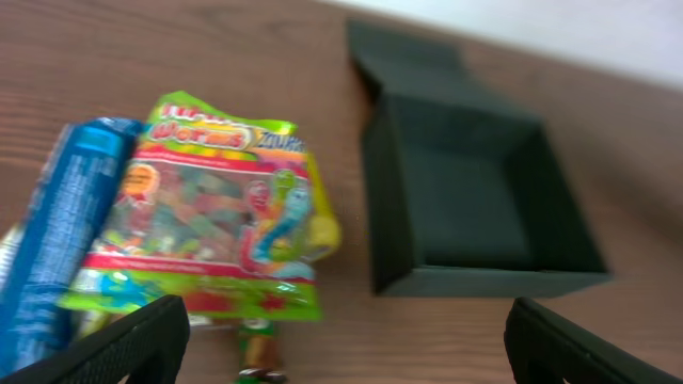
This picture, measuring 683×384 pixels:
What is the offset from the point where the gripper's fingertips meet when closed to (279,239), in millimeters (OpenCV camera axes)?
(-43, -3, 135)

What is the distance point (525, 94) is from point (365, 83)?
299mm

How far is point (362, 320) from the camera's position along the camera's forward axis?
297 mm

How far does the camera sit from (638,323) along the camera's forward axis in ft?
1.28

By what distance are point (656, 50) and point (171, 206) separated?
95.5 cm

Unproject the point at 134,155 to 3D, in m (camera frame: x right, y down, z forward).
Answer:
(-0.145, -0.026, 0.238)

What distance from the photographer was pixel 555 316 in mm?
80

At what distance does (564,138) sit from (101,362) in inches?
24.73

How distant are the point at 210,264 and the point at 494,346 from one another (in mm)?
266

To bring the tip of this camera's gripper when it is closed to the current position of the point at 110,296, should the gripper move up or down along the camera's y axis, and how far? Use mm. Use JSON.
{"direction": "down", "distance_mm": 25}

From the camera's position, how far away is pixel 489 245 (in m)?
0.38

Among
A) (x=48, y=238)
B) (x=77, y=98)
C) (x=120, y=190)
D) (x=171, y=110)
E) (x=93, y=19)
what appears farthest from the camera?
(x=93, y=19)

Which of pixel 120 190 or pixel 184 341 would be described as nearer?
pixel 184 341

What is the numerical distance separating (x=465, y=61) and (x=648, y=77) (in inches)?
20.52

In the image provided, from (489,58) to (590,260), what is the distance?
0.41 meters

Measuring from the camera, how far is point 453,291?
0.31 meters

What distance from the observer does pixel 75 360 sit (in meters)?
0.06

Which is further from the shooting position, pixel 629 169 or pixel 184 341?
pixel 629 169

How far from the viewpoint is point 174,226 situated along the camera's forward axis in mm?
219

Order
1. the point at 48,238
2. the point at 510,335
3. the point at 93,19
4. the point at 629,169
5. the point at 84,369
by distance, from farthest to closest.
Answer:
the point at 629,169 → the point at 93,19 → the point at 48,238 → the point at 510,335 → the point at 84,369

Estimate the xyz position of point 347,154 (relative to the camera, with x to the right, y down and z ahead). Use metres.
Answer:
(0.003, -0.043, 0.388)

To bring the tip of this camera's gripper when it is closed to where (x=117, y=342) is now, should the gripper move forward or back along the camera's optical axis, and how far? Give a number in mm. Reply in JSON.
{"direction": "back", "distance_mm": 26}

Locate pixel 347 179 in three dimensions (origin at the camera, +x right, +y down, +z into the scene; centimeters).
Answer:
(0.3, -1.4, 37.0)

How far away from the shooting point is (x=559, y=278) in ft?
0.98

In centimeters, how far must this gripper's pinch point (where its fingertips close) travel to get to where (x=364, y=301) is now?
22.1

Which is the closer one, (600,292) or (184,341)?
(184,341)

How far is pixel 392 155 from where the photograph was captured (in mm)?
311
